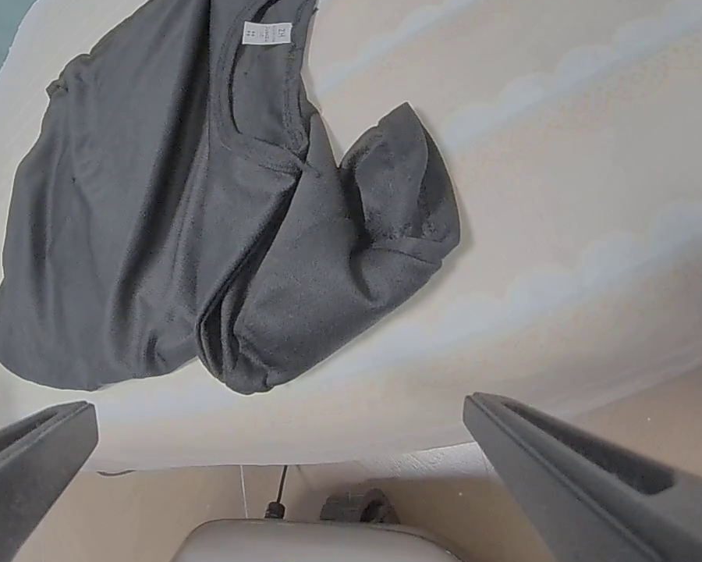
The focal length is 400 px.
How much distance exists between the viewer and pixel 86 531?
0.810 meters

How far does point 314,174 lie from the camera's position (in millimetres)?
176

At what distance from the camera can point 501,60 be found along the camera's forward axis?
16.7cm

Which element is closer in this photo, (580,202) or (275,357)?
(580,202)

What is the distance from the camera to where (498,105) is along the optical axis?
165 mm

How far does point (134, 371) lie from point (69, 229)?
6.94 inches

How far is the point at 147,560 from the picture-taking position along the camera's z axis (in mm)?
716

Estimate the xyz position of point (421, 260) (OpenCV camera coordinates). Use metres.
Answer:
(0.026, -0.007, 0.153)

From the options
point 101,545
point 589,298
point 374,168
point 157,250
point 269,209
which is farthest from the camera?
point 101,545

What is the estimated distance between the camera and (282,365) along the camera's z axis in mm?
173

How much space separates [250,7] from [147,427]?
0.986 feet

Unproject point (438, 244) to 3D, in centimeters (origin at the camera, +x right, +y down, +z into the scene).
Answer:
(3.3, -1.3, 15.3)

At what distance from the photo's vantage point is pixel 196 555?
389 mm

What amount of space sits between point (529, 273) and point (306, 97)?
0.476ft

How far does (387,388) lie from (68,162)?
1.256 feet

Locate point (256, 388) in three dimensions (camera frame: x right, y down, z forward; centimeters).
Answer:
(-4.1, 4.9, 17.9)

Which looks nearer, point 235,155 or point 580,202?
point 580,202

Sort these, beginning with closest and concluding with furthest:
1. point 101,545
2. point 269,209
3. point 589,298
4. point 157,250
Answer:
point 589,298
point 269,209
point 157,250
point 101,545

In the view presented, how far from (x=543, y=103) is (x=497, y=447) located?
0.136 metres

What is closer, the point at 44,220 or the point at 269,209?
the point at 269,209

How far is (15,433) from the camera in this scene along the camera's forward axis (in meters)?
0.061

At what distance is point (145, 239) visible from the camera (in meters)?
0.233

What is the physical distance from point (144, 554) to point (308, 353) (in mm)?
887
